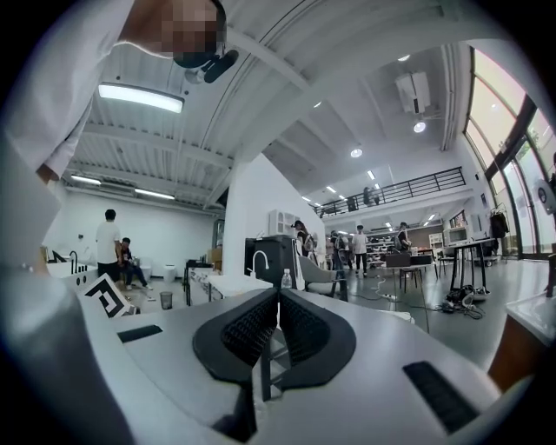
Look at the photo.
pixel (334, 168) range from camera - 5.7 meters
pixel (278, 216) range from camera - 3.0 meters
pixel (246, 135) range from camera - 1.8 meters
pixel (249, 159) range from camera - 2.0 meters
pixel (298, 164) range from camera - 6.1 meters
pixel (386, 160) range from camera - 4.2 meters
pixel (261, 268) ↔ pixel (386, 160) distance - 6.2 meters
